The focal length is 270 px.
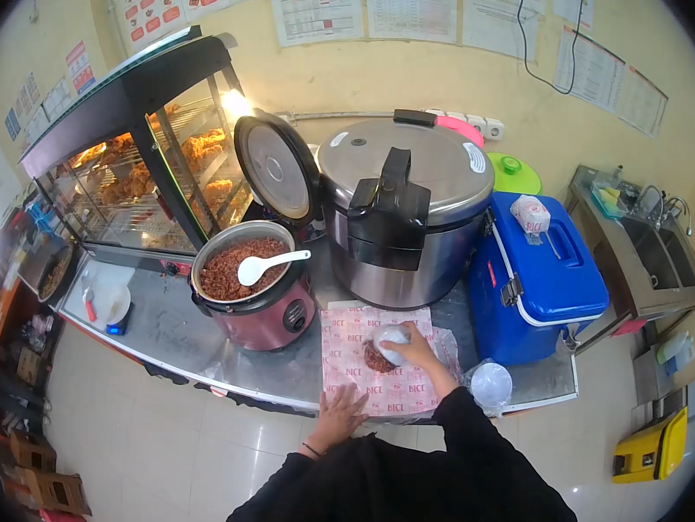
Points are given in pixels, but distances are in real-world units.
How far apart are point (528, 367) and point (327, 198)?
0.604 m

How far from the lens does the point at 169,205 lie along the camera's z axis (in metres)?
0.475

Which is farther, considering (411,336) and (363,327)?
(363,327)

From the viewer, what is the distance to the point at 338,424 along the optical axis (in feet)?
1.458

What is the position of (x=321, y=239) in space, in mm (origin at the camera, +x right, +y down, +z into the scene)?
(-79, -63, 806)

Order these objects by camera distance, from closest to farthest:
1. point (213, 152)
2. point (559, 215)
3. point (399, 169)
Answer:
point (399, 169) → point (559, 215) → point (213, 152)

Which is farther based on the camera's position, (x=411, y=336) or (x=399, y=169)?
(x=411, y=336)

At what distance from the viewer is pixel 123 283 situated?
0.722 meters

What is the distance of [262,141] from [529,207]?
1.772 feet

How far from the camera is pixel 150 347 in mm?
603

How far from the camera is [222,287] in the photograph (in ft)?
1.790

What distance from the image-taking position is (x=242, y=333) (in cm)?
58.9

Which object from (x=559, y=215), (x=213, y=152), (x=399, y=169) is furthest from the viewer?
(x=213, y=152)

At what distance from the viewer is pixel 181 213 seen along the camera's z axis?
1.643 ft

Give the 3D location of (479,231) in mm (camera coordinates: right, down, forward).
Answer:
(286, -63, 530)

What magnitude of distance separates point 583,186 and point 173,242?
1.721 m

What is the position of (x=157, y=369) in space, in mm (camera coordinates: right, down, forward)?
(-1079, 625, 1155)

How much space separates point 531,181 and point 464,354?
49.6 cm

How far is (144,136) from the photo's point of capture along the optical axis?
34.0cm

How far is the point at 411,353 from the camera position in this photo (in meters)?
0.480

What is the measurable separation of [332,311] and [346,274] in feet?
0.328

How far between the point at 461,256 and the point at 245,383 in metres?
0.577

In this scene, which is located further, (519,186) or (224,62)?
(519,186)
